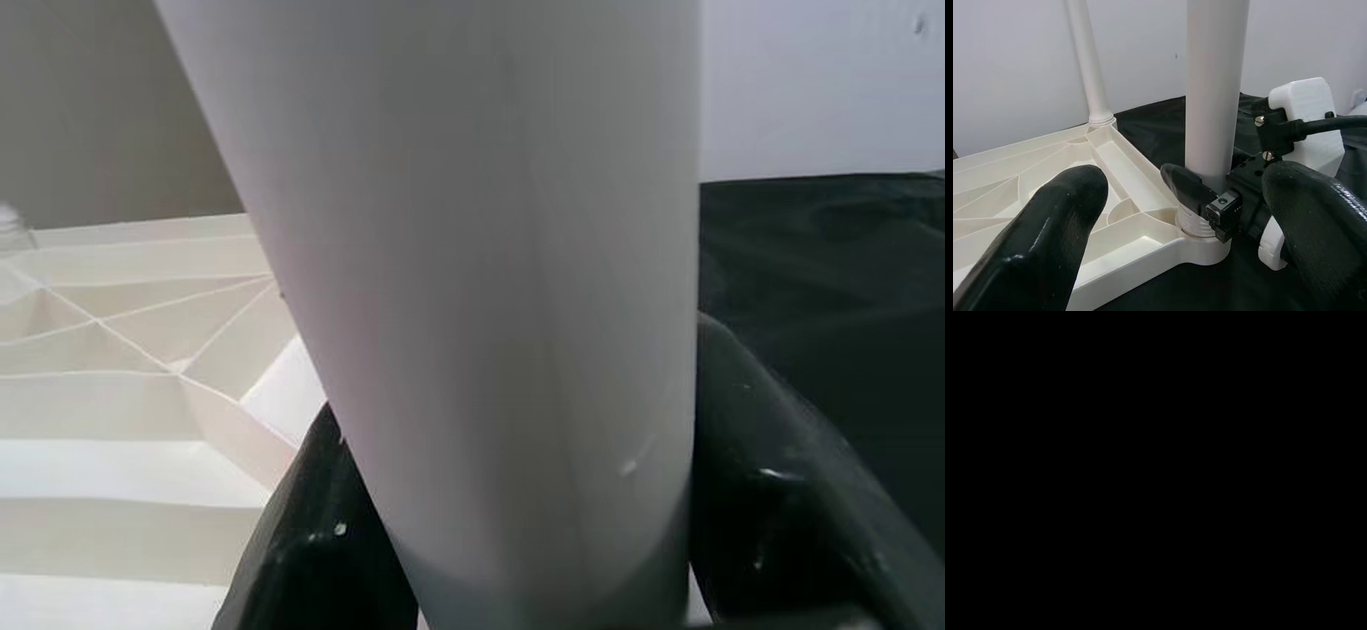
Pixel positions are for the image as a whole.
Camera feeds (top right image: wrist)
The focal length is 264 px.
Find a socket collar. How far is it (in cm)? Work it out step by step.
Pixel: (1197, 223)
Edge pixels: (1177, 213), (1212, 237)
Span in pixels = √((1212 - 1177)² + (237 - 213)²) = 42 px
Real span ≈ 3.7 cm
Depth = focal length · real span / span in pixels = 264 · 3.7 / 42 = 23.3 cm
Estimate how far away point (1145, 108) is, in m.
0.65
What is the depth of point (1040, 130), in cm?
51.0
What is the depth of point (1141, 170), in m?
0.36
